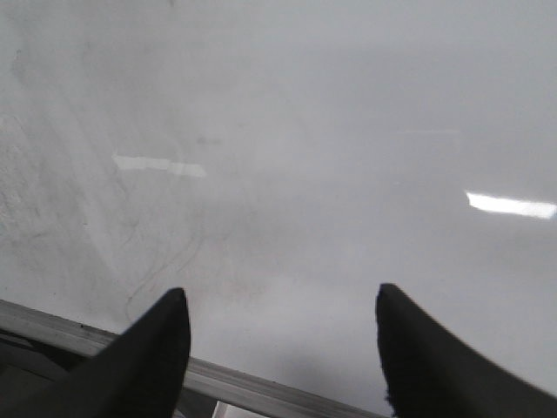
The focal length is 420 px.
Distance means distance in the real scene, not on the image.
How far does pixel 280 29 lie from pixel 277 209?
0.316 feet

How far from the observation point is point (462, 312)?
0.216 m

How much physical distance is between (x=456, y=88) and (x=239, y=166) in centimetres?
11.9

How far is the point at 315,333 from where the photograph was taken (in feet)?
0.799

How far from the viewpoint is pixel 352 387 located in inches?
9.49

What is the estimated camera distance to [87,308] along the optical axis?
11.41 inches

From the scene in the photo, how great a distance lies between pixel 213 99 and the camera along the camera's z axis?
0.800 feet

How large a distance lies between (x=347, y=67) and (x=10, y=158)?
0.777 ft

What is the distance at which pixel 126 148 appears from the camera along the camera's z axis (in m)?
0.267

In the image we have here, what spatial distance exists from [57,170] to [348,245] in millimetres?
198

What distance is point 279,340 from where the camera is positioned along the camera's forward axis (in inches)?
9.88

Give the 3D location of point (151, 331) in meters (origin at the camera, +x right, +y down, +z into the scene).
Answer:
(-0.027, 0.028, 0.090)

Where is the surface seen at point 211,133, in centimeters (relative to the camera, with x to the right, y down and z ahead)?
(-4.1, -3.9, 24.8)

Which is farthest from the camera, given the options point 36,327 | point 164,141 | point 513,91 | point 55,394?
point 36,327

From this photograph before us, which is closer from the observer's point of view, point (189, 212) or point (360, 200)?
point (360, 200)

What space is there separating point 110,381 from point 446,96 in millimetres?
187

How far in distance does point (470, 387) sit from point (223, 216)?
0.640 feet

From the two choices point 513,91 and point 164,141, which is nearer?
point 513,91

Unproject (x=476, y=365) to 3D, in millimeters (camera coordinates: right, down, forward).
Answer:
(35, 29, 77)

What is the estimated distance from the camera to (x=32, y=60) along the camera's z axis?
0.279 m

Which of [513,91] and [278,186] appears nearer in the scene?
[513,91]

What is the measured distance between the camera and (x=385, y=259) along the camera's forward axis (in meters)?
0.225

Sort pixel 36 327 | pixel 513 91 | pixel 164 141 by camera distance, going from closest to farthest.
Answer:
pixel 513 91 < pixel 164 141 < pixel 36 327
